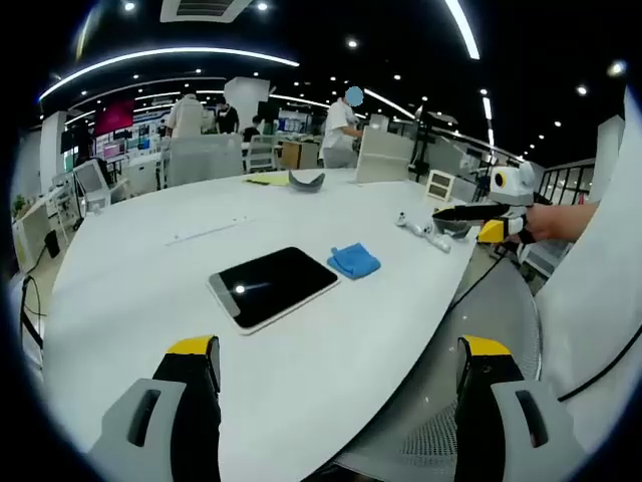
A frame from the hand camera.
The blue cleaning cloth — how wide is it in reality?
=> ~9.4cm
